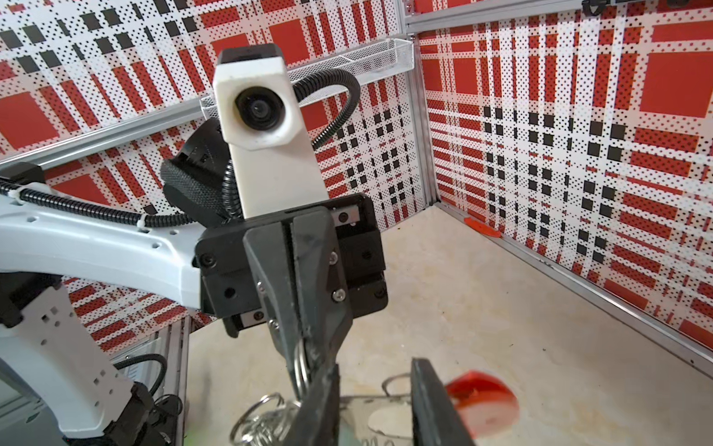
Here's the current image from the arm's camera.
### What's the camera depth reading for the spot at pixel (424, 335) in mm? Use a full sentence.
The camera depth at the spot at pixel (424, 335) is 561 millimeters.

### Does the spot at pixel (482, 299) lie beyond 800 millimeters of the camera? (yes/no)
No.

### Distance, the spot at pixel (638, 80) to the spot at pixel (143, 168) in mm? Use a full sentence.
As the crow flies, the spot at pixel (638, 80) to the spot at pixel (143, 168) is 844 millimeters.

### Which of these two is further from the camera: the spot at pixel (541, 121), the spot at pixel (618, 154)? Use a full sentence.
Given the spot at pixel (541, 121) and the spot at pixel (618, 154), the farther one from the lens is the spot at pixel (541, 121).

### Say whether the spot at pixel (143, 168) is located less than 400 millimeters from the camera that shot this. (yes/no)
No.

